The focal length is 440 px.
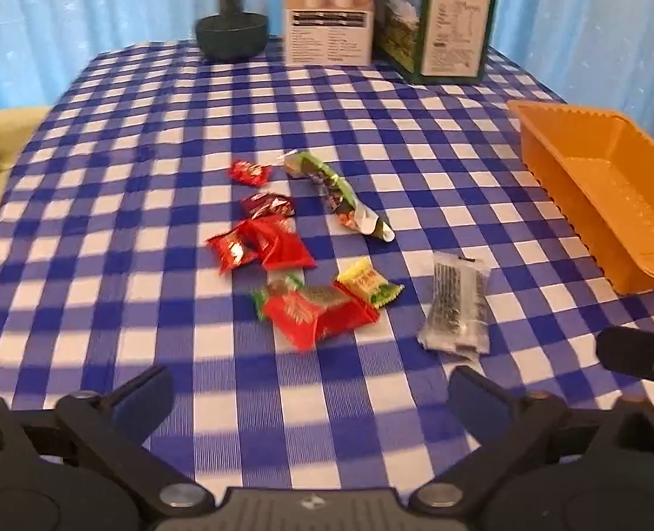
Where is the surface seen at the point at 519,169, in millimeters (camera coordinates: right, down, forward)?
(223, -110, 468)

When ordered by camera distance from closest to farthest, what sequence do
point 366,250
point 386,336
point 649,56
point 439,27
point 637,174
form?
point 386,336 < point 366,250 < point 637,174 < point 439,27 < point 649,56

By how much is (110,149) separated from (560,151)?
0.545m

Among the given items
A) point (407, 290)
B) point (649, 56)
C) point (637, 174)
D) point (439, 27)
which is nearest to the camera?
point (407, 290)

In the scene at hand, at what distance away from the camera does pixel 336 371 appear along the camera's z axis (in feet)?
0.942

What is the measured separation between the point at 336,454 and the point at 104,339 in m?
0.183

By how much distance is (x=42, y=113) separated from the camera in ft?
3.040

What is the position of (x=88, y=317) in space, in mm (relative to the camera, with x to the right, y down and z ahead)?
(-182, 40, 300)

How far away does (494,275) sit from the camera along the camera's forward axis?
0.354 m

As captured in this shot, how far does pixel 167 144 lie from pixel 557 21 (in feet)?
2.868

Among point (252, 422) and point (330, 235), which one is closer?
point (252, 422)

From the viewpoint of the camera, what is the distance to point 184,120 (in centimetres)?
49.4

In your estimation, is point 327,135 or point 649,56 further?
point 649,56

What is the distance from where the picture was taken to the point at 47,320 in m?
0.293

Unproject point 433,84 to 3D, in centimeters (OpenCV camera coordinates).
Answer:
(15.9, -26.6, 60.0)

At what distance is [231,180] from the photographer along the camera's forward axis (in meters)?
0.419

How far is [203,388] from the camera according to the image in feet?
0.889

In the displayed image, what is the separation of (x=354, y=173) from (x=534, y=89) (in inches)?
16.70

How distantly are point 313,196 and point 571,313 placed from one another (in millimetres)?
256

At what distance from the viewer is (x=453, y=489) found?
61 mm

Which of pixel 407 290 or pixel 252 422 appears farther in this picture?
pixel 407 290

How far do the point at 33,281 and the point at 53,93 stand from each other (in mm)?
993

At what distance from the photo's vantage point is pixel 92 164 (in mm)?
431
